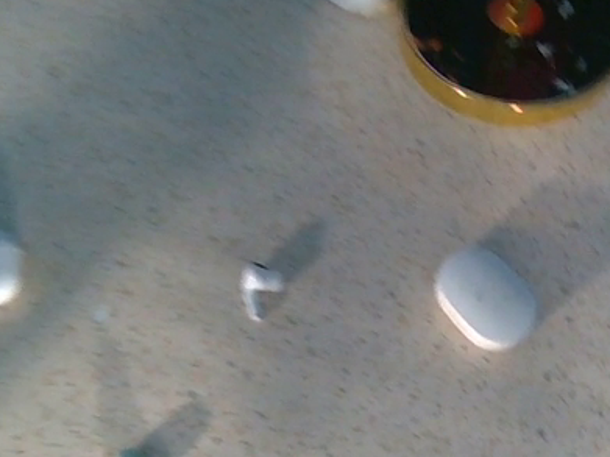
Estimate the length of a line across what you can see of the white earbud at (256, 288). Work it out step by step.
Physical size ≈ 2.4 cm
Edge pixels: (245, 305), (269, 270)
Size in pixels = √((269 - 245)² + (305 - 270)²) = 42 px
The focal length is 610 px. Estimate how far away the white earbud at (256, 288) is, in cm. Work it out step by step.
Distance from the camera = focal length × physical size / size in pixels = 610 × 2.4 / 42 = 34.9 cm
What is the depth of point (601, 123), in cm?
39.9
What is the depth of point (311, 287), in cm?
35.5
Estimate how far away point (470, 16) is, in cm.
40.3
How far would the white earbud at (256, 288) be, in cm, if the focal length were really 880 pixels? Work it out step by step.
Distance from the camera = focal length × physical size / size in pixels = 880 × 2.4 / 42 = 50.3 cm
